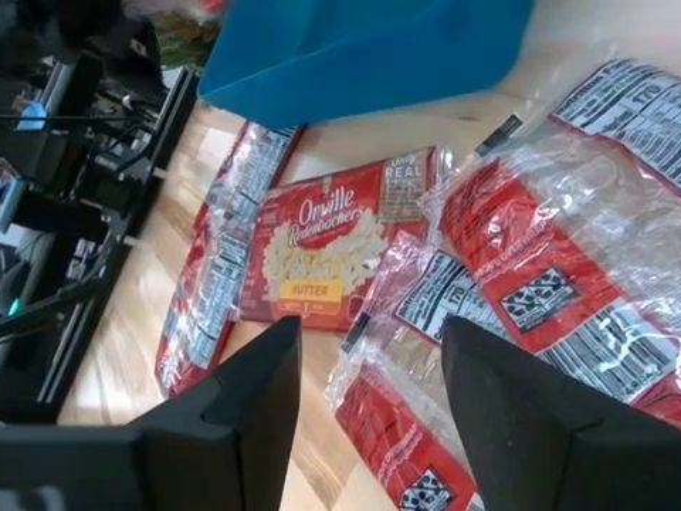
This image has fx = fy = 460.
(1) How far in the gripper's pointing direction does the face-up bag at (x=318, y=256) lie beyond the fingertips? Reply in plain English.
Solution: Around 168 millimetres to go.
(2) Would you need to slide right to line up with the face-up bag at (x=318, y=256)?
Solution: no
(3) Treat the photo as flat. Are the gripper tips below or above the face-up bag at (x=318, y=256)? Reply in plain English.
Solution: The gripper tips appear below the face-up bag at (x=318, y=256) in the photo.
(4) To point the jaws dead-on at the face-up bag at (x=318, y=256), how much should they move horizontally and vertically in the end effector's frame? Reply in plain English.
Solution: You'd move 17 millimetres to the left and 42 millimetres down.
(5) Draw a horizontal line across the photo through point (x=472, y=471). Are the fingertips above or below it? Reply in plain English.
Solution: The fingertips appear above point (x=472, y=471) in the photo.
